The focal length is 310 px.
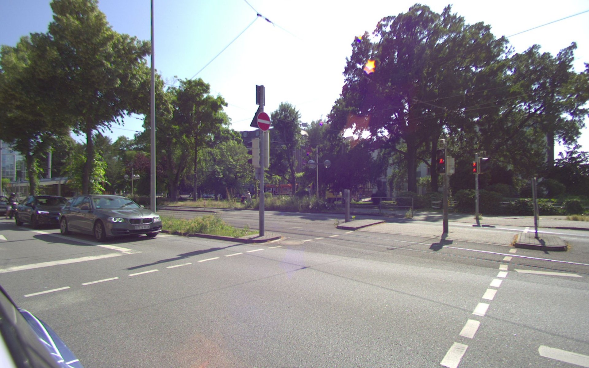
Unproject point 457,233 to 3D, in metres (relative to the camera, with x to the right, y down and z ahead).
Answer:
(5.48, 1.61, 10.01)

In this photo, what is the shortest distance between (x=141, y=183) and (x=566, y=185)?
169ft

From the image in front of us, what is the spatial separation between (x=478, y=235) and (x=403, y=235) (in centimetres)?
212

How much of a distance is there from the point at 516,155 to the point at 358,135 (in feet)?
60.1

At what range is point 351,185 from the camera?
31.6 metres

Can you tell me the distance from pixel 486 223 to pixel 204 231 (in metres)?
12.5

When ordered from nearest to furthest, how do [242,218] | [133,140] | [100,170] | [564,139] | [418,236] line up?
[418,236], [242,218], [100,170], [564,139], [133,140]

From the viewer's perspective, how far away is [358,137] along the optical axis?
140ft

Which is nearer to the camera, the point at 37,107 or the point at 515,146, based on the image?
the point at 37,107

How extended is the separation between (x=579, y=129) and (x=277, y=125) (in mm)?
40656

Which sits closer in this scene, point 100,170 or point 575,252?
point 575,252

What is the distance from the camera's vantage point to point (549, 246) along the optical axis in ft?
24.6

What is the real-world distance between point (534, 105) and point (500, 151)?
6.37 metres

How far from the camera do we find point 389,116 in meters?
32.1

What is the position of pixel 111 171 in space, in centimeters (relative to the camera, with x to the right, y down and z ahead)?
(-3061, -195, 5258)

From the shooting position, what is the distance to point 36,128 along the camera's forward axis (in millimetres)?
22845

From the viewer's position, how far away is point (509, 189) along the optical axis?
23.4 m

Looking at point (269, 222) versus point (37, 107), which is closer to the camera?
point (269, 222)

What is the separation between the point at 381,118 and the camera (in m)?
28.2

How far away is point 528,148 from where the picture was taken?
3297 centimetres

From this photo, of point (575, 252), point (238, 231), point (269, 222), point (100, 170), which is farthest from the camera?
point (100, 170)

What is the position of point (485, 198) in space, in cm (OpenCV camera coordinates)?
(1130, 86, 1771)

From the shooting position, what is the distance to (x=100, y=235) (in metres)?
9.37
